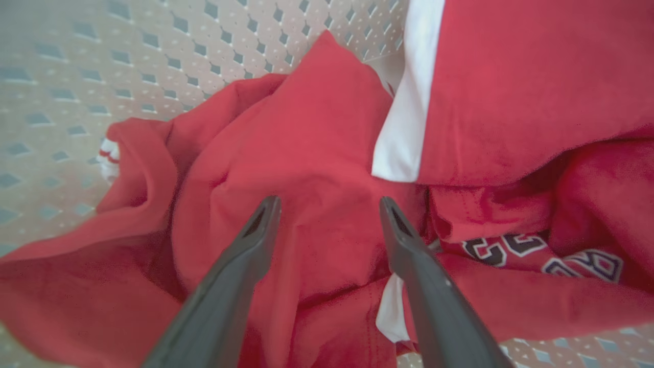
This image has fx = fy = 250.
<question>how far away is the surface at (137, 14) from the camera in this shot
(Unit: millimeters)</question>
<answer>about 85mm</answer>
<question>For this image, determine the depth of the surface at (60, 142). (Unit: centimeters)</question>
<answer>about 10cm</answer>
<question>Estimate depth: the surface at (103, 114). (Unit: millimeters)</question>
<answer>about 112mm</answer>
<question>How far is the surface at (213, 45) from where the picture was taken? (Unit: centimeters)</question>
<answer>about 12cm</answer>
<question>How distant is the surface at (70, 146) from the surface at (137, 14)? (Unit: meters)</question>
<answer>about 0.07m</answer>
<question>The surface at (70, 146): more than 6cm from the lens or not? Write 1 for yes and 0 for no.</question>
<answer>1</answer>
